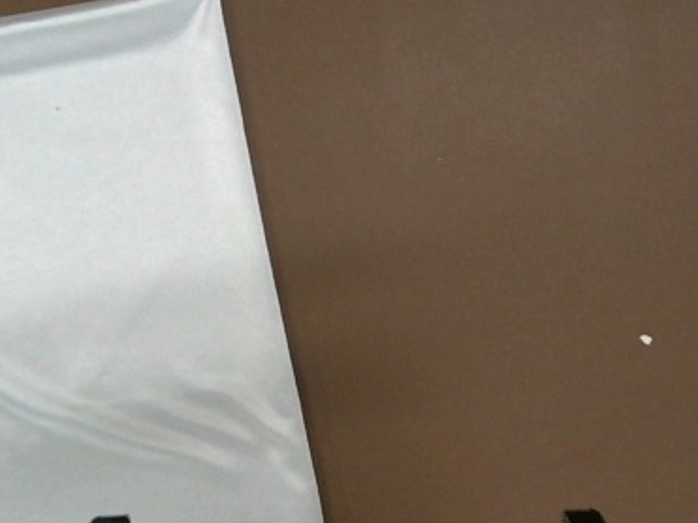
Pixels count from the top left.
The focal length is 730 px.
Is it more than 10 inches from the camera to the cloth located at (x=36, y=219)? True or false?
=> True.
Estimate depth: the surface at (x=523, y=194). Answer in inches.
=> 23.2 inches.
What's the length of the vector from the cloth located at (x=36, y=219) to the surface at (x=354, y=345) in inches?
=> 11.1 inches.
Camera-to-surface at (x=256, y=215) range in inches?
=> 23.8 inches.
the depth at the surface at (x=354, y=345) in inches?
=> 24.2 inches.
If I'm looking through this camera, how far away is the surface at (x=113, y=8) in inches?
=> 23.2 inches.
